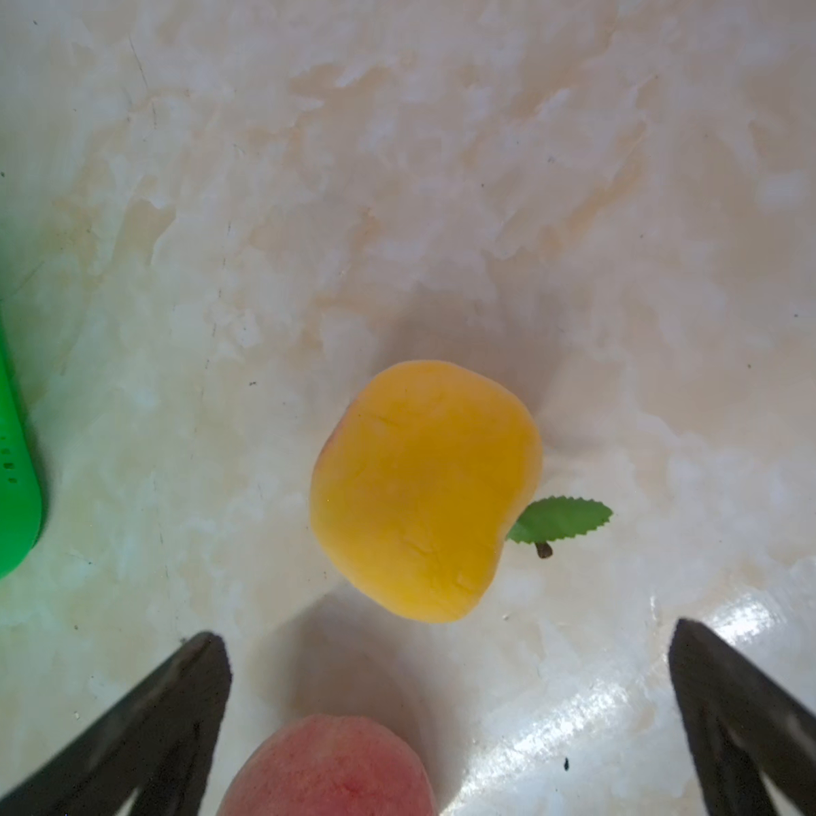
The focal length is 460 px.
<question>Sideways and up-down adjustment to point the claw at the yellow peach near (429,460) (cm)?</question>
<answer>0.7 centimetres to the left, then 1.6 centimetres up</answer>
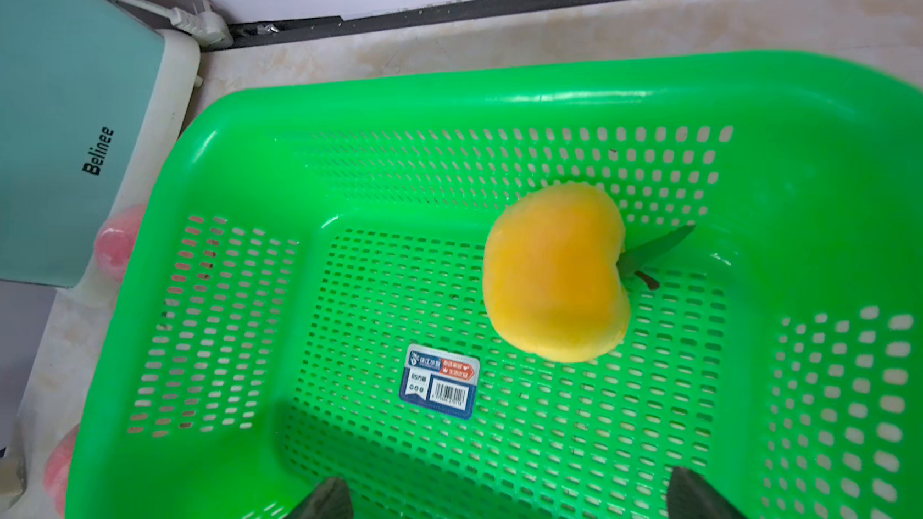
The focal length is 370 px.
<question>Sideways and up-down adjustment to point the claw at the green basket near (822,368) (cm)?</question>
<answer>11.7 centimetres to the right, then 0.0 centimetres up</answer>
